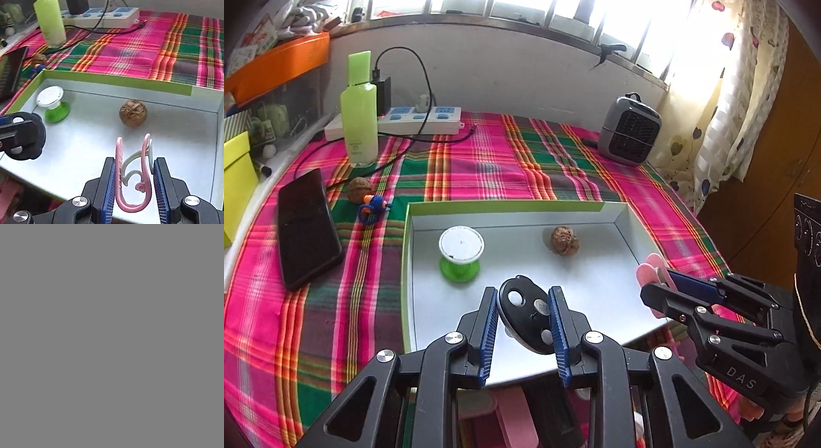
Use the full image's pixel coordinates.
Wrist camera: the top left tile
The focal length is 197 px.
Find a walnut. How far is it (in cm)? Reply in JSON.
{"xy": [133, 113], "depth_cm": 20.1}
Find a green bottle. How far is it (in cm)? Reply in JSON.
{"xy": [48, 12], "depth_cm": 31.8}
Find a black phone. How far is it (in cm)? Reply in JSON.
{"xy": [7, 77], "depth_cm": 30.4}
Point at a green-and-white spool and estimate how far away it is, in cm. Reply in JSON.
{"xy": [53, 105], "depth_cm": 21.8}
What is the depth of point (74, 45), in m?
0.367
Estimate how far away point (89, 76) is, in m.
0.235
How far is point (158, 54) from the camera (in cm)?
31.1
